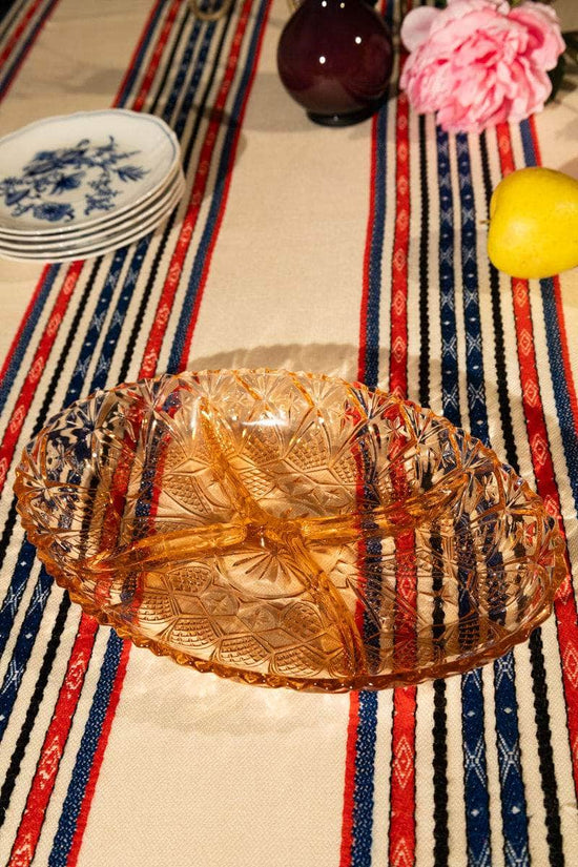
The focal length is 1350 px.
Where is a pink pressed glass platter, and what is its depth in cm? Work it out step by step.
Position in the image: (288, 530)
Edge pixels: (19, 479), (561, 576)
Apparent size = √((561 - 19)² + (576 - 479)²) = 551 px
Physical size ≈ 28.0 cm
Depth = focal length × physical size / apparent size = 1350 × 28.0 / 551 = 68.6 cm
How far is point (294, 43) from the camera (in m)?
0.921
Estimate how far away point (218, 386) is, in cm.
73.7
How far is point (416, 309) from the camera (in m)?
0.818
